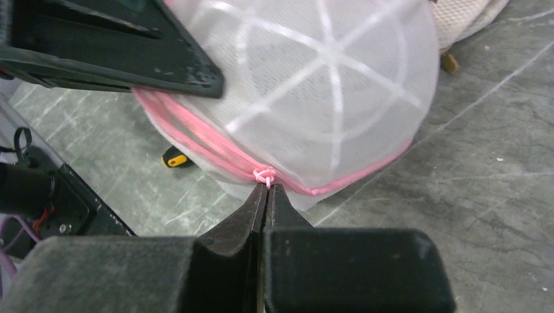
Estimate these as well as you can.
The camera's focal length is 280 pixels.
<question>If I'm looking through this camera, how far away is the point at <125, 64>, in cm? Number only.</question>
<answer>11.8</answer>
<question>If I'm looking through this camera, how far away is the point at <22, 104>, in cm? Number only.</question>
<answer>50.4</answer>
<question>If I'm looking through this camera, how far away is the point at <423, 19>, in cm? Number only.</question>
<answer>15.7</answer>
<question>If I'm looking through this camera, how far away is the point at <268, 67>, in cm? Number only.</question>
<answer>14.2</answer>
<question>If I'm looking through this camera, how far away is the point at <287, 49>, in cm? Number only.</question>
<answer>14.2</answer>
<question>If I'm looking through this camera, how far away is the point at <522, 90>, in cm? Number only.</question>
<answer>23.9</answer>
